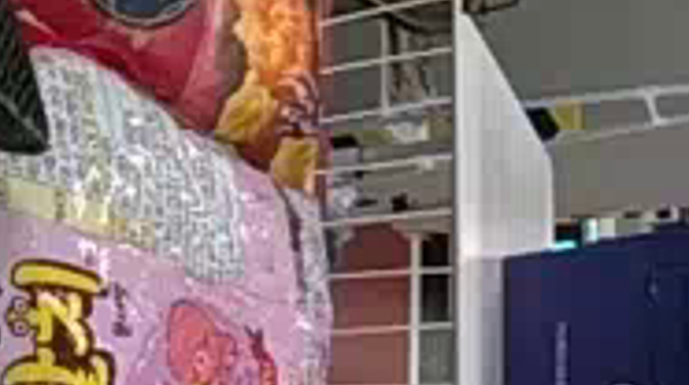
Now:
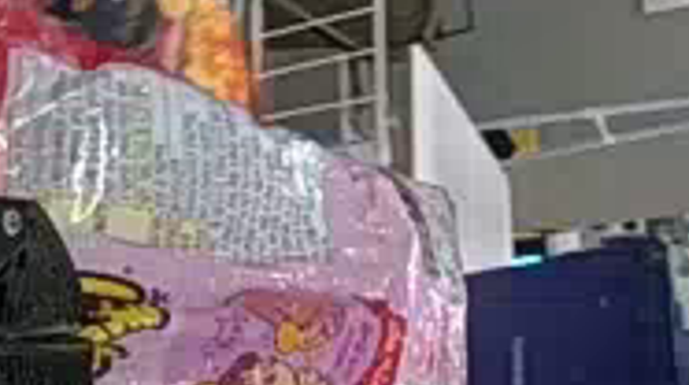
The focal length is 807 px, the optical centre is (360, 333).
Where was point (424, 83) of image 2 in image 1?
[467, 59]
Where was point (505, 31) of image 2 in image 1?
[551, 6]
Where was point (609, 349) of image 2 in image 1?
[659, 339]
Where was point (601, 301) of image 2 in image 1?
[652, 287]
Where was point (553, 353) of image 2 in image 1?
[598, 341]
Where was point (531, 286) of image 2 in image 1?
[577, 271]
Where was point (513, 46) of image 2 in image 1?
[558, 22]
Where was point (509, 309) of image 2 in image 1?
[554, 294]
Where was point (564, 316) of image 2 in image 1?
[612, 302]
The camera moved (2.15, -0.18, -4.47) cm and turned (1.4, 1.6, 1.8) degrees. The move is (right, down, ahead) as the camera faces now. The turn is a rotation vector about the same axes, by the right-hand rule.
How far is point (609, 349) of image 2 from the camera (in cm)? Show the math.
Same point in image 1: (659, 339)
Lens distortion: small
With the camera's turn undone = (659, 339) rotated by (-1.4, -1.6, -1.8) degrees = (634, 350)
Parallax in x = 634 - 609 = 25 px
Pixels from centre = 634 - 360 = 274 px
Depth = (focal length * move right - pixels from centre * move ahead) / parallax = (807 * 2.15 - 274 * (-4.47)) / 25 = (1735.05 - (-1224.78)) / 25 = 2959.83 / 25 = 118.4 cm
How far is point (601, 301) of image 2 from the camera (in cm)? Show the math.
Same point in image 1: (652, 287)
Lens distortion: small
With the camera's turn undone = (652, 287) rotated by (-1.4, -1.6, -1.8) degrees = (625, 298)
Parallax in x = 625 - 601 = 24 px
Pixels from centre = 625 - 360 = 265 px
Depth = (focal length * move right - pixels from centre * move ahead) / parallax = (807 * 2.15 - 265 * (-4.47)) / 24 = (1735.05 - (-1184.55)) / 24 = 2919.6 / 24 = 121.6 cm
